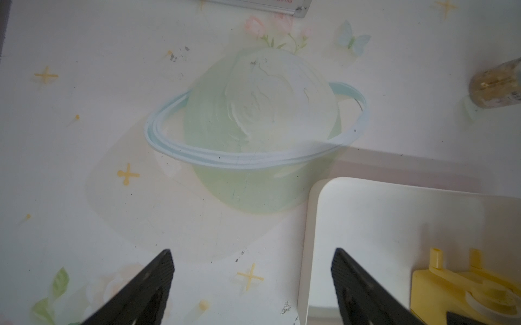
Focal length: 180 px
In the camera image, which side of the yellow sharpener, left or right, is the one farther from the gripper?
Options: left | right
right
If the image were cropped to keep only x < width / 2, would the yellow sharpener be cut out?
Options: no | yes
yes
